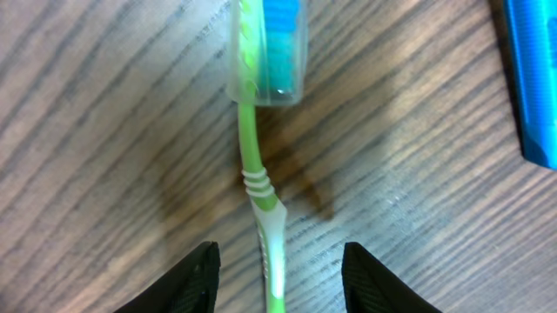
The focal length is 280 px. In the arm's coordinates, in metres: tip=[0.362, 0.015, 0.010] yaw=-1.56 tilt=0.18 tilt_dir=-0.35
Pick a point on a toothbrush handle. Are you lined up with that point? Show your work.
Toothbrush handle: at (259, 177)
Spot straight below the gripper: (273, 234)
Gap right in the image ≈ -0.006 m
Gap up in the image ≈ 0.024 m
Image right, in the arm's axes = (cos(yaw), sin(yaw)) = (cos(-1.56), sin(-1.56)) = (0.011, -1.000)
Image up, in the arm's axes = (-sin(yaw), cos(yaw)) = (1.000, 0.011)
Move = gap right × image right + gap up × image up = -0.006 × (0.011, -1.000) + 0.024 × (1.000, 0.011) = (0.024, 0.006) m
Target = tip + move = (0.362, 0.015) + (0.024, 0.006) = (0.386, 0.021) m
Length of the move = √(0.024² + 0.006²) = 0.025 m
Lined up (within 0.02 m)? 0.025 ≥ 0.02, so no
